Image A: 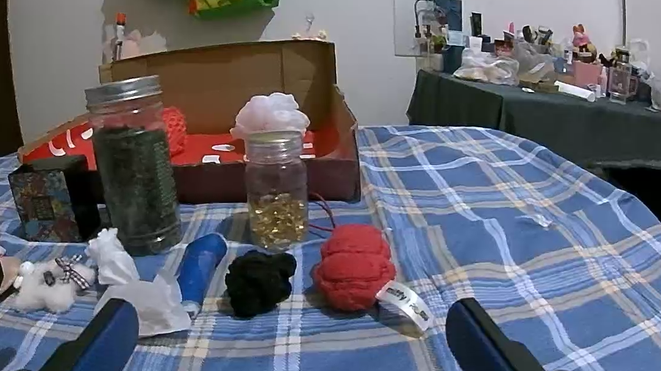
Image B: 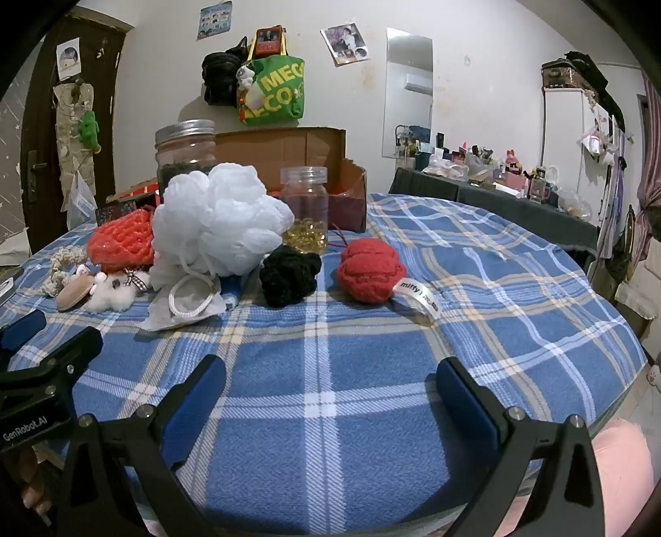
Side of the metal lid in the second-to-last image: left.
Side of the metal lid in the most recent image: left.
